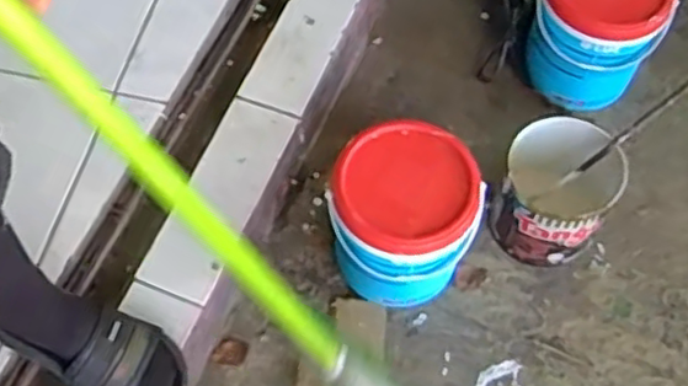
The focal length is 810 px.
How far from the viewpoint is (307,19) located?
1.195 metres

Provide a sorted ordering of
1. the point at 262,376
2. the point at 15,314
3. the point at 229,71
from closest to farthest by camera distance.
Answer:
the point at 15,314 → the point at 262,376 → the point at 229,71

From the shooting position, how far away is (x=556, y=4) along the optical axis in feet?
3.638

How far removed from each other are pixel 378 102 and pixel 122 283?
477 millimetres

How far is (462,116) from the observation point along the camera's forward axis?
1.243 m

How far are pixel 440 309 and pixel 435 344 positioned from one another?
51 mm

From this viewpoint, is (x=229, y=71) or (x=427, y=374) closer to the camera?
(x=427, y=374)

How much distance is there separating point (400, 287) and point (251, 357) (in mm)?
219

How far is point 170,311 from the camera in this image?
99.2 cm

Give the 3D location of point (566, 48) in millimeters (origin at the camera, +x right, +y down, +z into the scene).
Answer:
(312, -203, 1130)

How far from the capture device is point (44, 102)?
1.107 meters

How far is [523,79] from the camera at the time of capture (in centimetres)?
124.5

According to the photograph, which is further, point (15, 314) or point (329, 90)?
point (329, 90)

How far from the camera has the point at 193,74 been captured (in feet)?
3.784

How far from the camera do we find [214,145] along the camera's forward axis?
43.13 inches

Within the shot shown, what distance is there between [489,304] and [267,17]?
536 millimetres

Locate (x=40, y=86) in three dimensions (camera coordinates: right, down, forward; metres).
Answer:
(-0.419, -0.147, 1.109)

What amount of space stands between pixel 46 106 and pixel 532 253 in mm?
694

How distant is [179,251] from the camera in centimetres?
101.0

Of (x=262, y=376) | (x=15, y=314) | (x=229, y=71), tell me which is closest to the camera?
(x=15, y=314)

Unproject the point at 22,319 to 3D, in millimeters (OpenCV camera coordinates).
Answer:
(-352, 138, 882)

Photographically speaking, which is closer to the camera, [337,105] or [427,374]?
[427,374]

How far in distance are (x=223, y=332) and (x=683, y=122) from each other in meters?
0.751
